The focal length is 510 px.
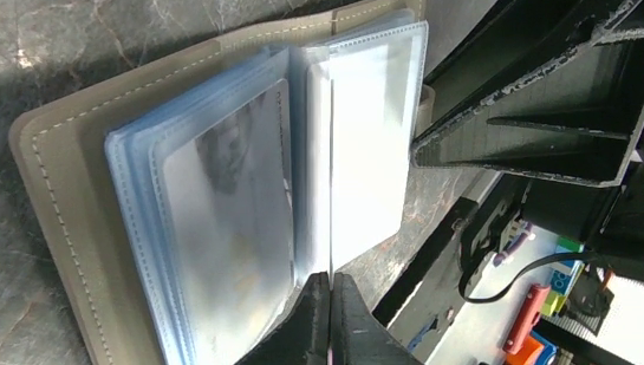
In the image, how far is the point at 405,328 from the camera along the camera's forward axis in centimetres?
35.0

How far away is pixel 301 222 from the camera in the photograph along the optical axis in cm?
18.9

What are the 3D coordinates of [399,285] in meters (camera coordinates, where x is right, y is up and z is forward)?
(0.051, -0.067, 0.327)

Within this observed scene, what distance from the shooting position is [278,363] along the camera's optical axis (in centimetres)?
8.0

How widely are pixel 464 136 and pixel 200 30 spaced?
11.4 centimetres

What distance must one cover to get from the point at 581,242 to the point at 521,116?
24.0 cm

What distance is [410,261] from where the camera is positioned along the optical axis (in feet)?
1.029

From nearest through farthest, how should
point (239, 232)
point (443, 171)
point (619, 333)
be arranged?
point (239, 232) < point (443, 171) < point (619, 333)

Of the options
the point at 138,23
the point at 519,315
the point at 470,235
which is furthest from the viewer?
the point at 519,315

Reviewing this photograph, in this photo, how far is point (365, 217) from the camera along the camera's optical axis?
0.691ft

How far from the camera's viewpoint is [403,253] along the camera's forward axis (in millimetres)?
301

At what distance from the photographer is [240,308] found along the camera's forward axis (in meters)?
0.177

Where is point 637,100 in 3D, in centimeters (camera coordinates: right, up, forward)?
(11.0, 2.8, 17.6)

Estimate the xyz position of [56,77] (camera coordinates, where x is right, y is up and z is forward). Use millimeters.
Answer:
(-56, 22, 112)

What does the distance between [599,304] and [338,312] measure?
407.7 centimetres

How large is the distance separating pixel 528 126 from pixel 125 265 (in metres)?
0.149

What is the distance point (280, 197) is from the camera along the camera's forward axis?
178 mm

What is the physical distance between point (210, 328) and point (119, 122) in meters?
0.075

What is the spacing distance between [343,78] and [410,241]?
0.525ft

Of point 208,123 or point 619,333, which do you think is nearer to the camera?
point 208,123

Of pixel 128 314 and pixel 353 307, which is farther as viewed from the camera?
pixel 128 314

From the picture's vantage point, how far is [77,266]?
127 millimetres

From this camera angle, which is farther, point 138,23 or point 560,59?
point 560,59
